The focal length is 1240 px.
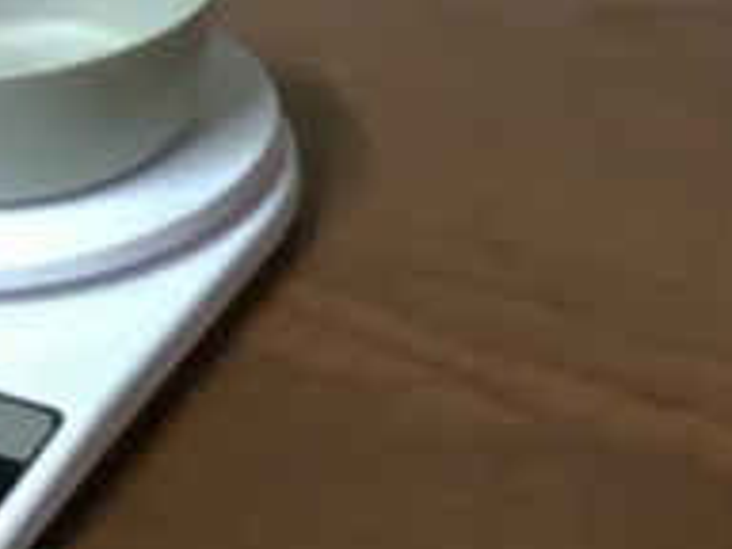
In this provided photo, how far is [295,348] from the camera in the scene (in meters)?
0.368

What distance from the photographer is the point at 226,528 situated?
31.9cm

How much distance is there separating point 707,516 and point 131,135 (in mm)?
183

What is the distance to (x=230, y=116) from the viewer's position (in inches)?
15.35

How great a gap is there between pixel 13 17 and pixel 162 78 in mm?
96

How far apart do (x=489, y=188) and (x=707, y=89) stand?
0.381ft

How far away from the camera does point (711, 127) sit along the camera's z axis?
458 millimetres

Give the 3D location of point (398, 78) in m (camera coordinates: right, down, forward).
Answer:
(0.014, -0.076, 0.485)

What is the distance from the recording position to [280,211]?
0.386 metres

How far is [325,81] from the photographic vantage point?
1.584 ft

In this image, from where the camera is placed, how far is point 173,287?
13.93 inches

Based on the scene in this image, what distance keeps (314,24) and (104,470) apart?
241mm

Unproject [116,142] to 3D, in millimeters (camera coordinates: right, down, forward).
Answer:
(-63, -35, 350)

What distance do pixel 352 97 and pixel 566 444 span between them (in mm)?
189

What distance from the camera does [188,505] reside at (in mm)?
325

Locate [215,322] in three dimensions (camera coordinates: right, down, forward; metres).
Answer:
(-0.040, 0.013, 0.378)

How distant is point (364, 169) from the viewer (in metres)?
0.437

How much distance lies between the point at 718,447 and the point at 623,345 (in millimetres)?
47
